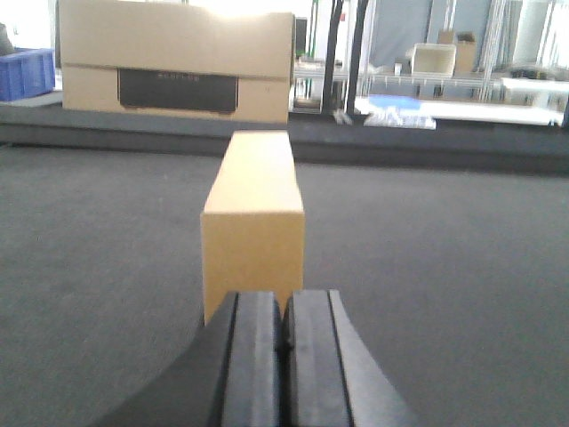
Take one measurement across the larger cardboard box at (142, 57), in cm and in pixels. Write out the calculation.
Actual size ≈ 47.2 cm
Edge pixels: (62, 52), (291, 67)
Size in the image = √((291 − 62)² + (67 − 52)²) = 229 px
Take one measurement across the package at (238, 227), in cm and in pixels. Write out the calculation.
Actual size ≈ 5.4 cm
Edge pixels: (201, 227), (304, 227)
Size in the image = 304 − 201 = 103 px
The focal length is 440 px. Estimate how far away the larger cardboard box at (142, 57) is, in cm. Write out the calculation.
Depth = focal length × actual size ÷ size in the image = 440 × 47.2 ÷ 229 = 90.7 cm
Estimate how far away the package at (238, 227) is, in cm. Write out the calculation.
Depth = focal length × actual size ÷ size in the image = 440 × 5.4 ÷ 103 = 23.1 cm
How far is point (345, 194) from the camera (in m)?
0.742
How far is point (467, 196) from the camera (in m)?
0.770
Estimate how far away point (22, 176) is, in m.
0.742
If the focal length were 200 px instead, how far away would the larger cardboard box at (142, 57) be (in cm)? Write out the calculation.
Depth = focal length × actual size ÷ size in the image = 200 × 47.2 ÷ 229 = 41.2 cm
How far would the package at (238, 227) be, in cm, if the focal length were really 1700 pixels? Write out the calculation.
Depth = focal length × actual size ÷ size in the image = 1700 × 5.4 ÷ 103 = 89.1 cm
